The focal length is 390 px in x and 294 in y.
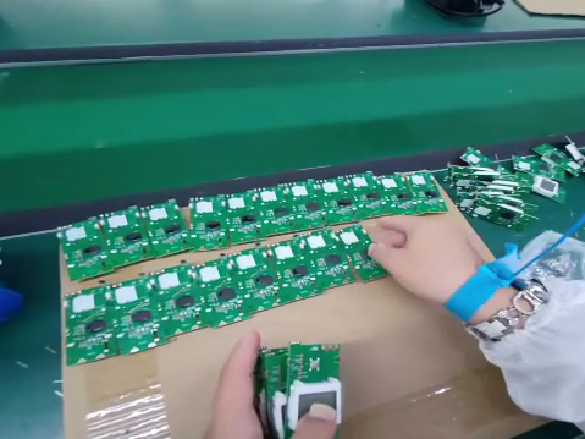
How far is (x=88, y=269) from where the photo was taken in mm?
342

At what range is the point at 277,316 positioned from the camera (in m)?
0.31

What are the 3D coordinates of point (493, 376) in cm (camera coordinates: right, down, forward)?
(15.5, 15.9, 27.5)

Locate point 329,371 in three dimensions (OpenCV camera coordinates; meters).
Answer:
(0.023, 0.117, 0.225)

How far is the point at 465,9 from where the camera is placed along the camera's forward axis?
67.4cm

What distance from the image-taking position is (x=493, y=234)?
1.310 ft

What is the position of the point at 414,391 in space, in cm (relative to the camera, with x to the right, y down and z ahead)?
(8.9, 16.3, 26.6)

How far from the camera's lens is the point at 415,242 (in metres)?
0.27

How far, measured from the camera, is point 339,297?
31.4 centimetres

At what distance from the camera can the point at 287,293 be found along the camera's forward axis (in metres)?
0.32

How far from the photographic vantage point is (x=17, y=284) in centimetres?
36.5

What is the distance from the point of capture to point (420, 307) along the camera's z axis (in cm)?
30.7
